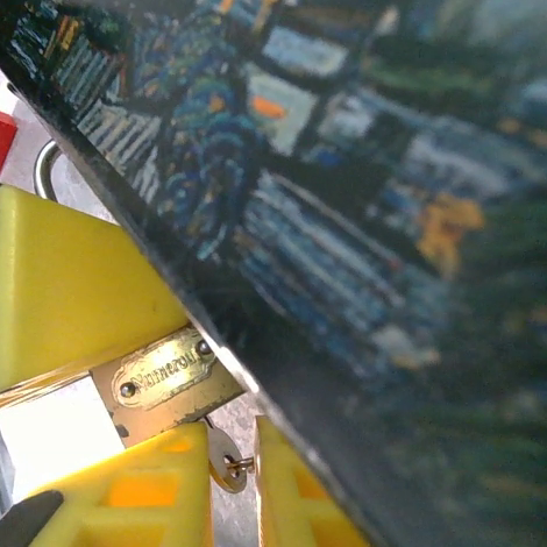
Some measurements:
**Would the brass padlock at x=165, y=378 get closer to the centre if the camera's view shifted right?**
No.

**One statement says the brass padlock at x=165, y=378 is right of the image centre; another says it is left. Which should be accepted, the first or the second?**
The second.

